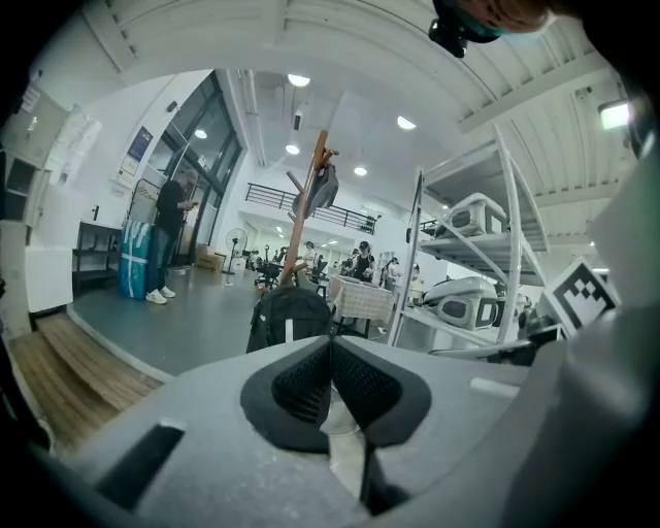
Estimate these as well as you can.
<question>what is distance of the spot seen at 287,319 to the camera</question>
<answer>That's 0.42 meters.</answer>
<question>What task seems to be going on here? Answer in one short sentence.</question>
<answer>The gripper seems to be holding a light-coloured metallic utensil-like object between its black fingers, but the exact task isn't clear.</answer>
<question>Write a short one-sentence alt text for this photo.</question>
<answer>Fisheye view from a gripper in a bright, high-ceilinged workspace, with a wooden coat stand, a white shelf unit and people in the background.</answer>
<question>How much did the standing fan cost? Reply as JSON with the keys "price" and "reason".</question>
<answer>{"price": null, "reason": "The photo doesn't show what the fan cost, so I can't tell."}</answer>
